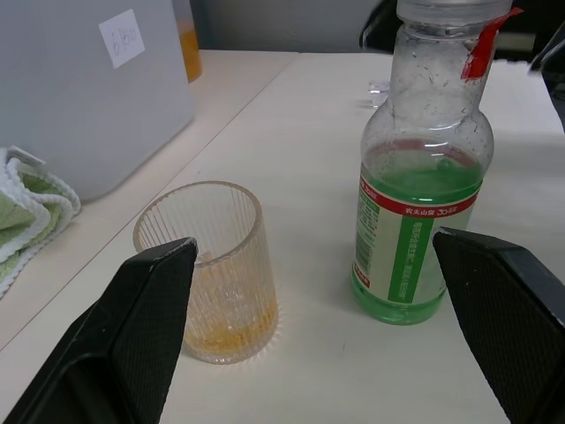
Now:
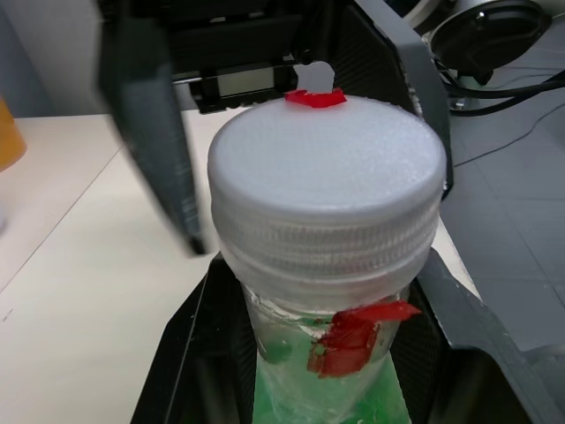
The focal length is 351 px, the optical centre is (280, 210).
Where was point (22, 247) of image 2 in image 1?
[206, 134]
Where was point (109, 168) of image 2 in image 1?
[268, 90]
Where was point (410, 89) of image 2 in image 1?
out of view
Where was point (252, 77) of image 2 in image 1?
out of view
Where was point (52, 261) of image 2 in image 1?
[228, 145]
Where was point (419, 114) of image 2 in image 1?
out of view
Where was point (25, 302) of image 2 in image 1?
[211, 165]
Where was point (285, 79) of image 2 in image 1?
out of view
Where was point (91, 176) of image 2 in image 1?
[254, 94]
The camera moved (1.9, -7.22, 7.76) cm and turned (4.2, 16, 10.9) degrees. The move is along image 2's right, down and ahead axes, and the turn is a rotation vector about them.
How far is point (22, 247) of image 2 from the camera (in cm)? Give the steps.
Match in image 1: (206, 134)
Lens distortion: small
Without the rotation = (206, 134) rotated by (-4.2, -16, -10.9) degrees = (84, 180)
Disparity in y = 180 - 247 = -67 px
Pixels from centre = 180 - 210 = -30 px
Depth = (focal length × move down - pixels from centre × move ahead) / disparity = (351 × (-7.22) - (-30) × 7.76) / (-67) = (-2534.22 - (-232.8)) / (-67) = -2301.42 / (-67) = 34.3 cm
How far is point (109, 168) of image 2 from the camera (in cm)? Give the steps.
Match in image 1: (268, 90)
Lens distortion: small
Without the rotation = (268, 90) rotated by (-4.2, -16, -10.9) degrees = (147, 126)
Disparity in y = 126 - 168 = -42 px
Pixels from centre = 126 - 210 = -84 px
Depth = (focal length × move down - pixels from centre × move ahead) / disparity = (351 × (-7.22) - (-84) × 7.76) / (-42) = (-2534.22 - (-651.84)) / (-42) = -1882.38 / (-42) = 44.8 cm
